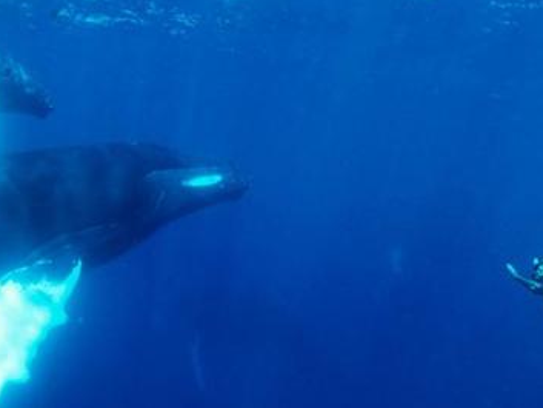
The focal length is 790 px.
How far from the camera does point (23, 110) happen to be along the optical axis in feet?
39.7

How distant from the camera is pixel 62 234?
30.5 ft

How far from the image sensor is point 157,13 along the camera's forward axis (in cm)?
3555

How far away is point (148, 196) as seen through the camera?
10274 millimetres

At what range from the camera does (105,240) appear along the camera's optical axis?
9798 millimetres

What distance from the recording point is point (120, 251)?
10365 mm

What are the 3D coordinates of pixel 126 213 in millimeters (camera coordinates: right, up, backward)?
(-1813, -123, -10123)

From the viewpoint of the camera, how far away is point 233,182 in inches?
433

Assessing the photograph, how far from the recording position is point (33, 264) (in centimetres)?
884

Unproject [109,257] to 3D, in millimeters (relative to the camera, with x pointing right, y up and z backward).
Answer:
(-2041, -690, -10180)

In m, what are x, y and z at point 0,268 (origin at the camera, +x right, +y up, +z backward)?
(-2.91, -0.70, -8.72)

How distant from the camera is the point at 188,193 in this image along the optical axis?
35.1 ft
